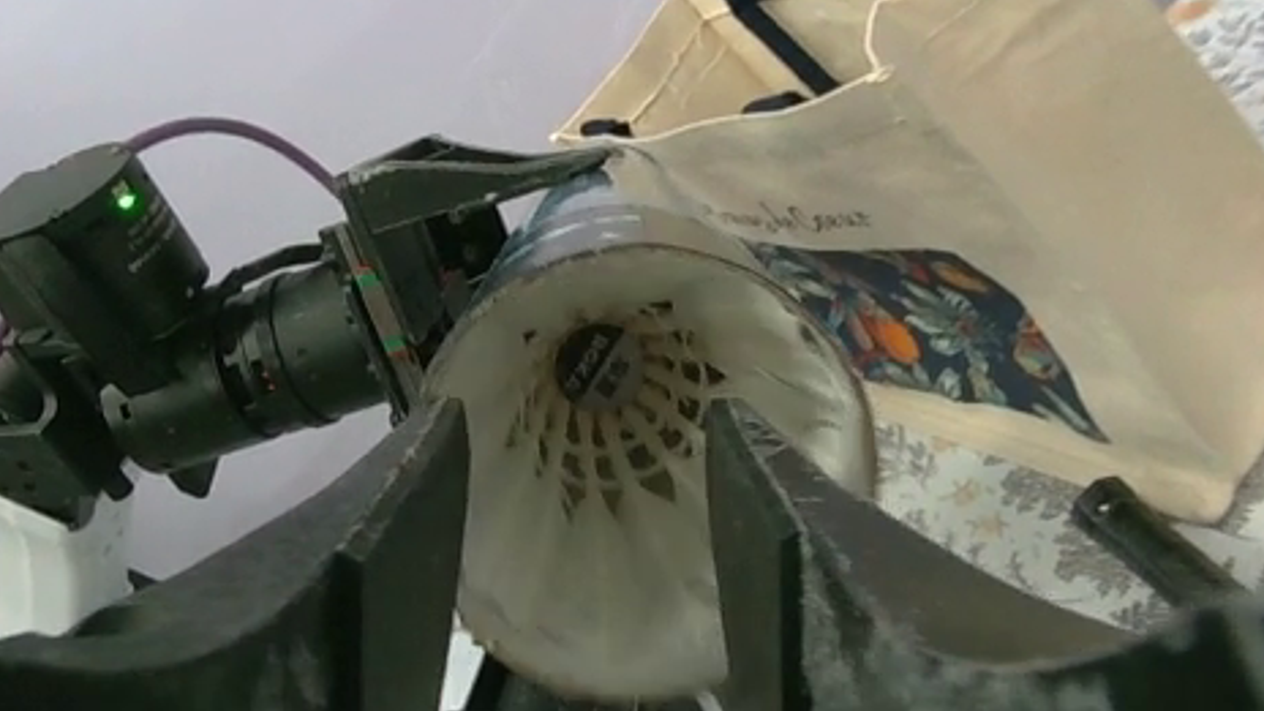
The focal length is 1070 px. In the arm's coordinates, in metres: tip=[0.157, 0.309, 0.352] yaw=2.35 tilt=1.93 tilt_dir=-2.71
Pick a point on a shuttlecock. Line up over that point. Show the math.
Shuttlecock: at (595, 404)
Where the gripper would land: below the image
Offset right in the image ≈ -0.005 m
Offset up in the image ≈ 0.028 m
Image right, in the arm's axes = (cos(yaw), sin(yaw)) = (cos(2.35), sin(2.35)) = (-0.703, 0.711)
Image up, in the arm's axes = (-sin(yaw), cos(yaw)) = (-0.711, -0.703)
Move = offset right * image right + offset up * image up = -0.005 * (-0.703, 0.711) + 0.028 * (-0.711, -0.703) = (-0.016, -0.023) m
New position = tip + move = (0.157, 0.309) + (-0.016, -0.023) = (0.141, 0.286) m
Length of the move = sqrt((-0.016)^2 + (-0.023)^2) = 0.028 m
Lined up already (within 0.02 m)? 0.028 >= 0.02, so no
